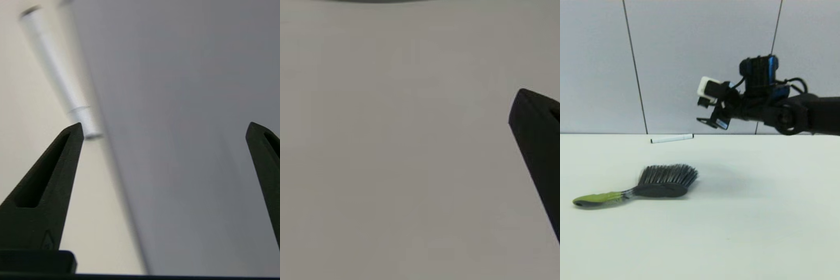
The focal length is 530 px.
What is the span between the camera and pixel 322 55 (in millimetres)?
309

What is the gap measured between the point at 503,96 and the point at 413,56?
56 millimetres

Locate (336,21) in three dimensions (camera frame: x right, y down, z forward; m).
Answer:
(-0.054, -0.077, 0.339)

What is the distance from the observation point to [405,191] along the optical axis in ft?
0.789

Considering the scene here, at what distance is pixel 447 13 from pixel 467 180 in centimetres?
15.0

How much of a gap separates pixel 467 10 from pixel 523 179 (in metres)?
0.150

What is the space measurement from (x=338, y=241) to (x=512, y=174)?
0.088 m

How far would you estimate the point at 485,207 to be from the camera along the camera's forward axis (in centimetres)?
24.0

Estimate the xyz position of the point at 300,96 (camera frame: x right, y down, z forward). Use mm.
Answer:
(-64, -24, 279)

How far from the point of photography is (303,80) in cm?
28.9

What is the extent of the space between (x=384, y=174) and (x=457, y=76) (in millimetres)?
88

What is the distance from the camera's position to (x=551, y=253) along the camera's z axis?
8.97 inches

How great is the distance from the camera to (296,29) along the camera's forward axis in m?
0.327

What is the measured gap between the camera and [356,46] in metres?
0.319

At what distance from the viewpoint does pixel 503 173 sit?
0.843ft

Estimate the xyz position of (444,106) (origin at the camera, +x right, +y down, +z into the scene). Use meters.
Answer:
(0.011, -0.017, 0.286)

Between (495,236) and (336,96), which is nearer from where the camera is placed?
(495,236)

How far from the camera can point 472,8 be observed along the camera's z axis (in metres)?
0.369

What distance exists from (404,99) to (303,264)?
0.378ft
